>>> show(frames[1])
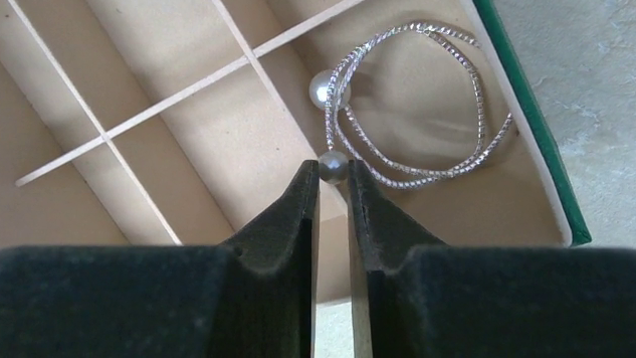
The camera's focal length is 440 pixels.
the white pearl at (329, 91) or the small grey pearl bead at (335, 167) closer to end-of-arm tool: The small grey pearl bead
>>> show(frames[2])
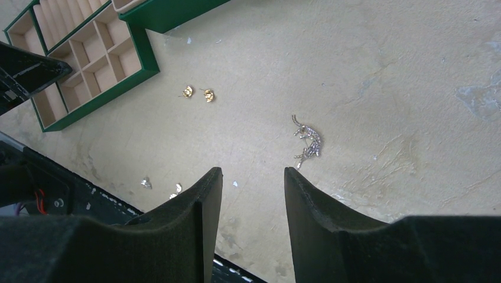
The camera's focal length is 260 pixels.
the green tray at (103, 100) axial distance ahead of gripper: 17.0 cm
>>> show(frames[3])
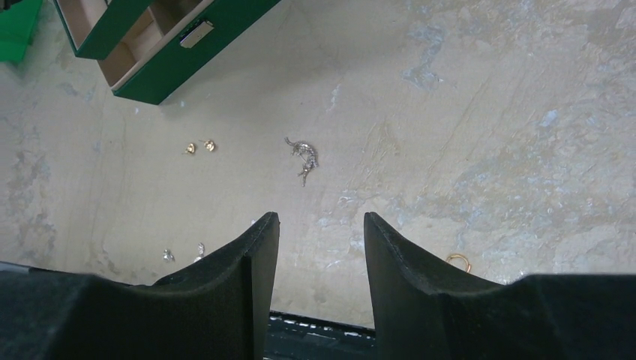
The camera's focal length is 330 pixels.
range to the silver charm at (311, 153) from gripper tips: 19.2 cm
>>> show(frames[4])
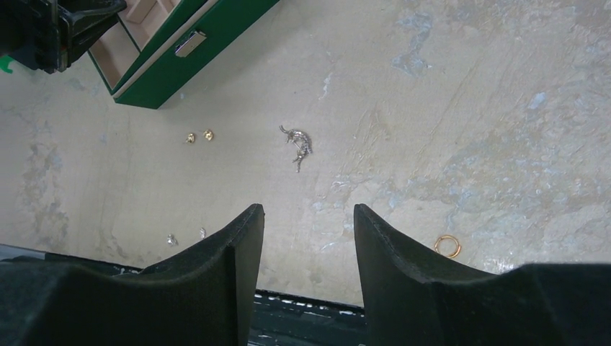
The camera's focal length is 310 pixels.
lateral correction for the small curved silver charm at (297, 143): Left
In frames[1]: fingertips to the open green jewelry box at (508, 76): 6.9 cm
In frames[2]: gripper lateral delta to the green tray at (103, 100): 19.5 cm to the left
